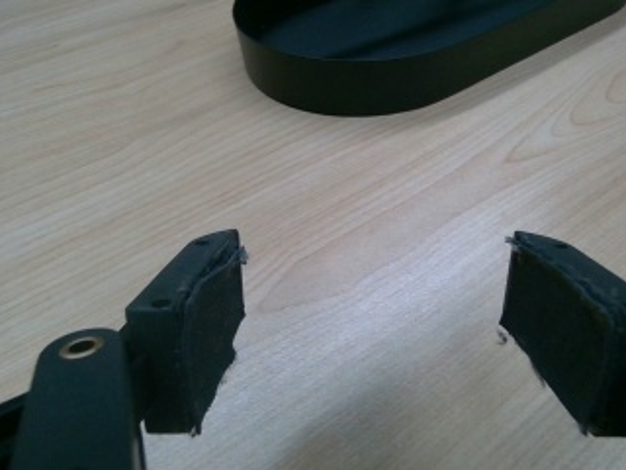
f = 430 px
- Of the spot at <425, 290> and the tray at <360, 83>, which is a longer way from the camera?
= tray at <360, 83>
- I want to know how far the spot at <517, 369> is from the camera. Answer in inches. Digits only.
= 5.1
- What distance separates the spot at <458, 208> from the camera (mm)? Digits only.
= 174
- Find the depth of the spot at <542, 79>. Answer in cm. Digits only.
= 22.7
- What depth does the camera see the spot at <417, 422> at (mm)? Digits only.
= 123
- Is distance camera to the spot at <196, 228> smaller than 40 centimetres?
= Yes.
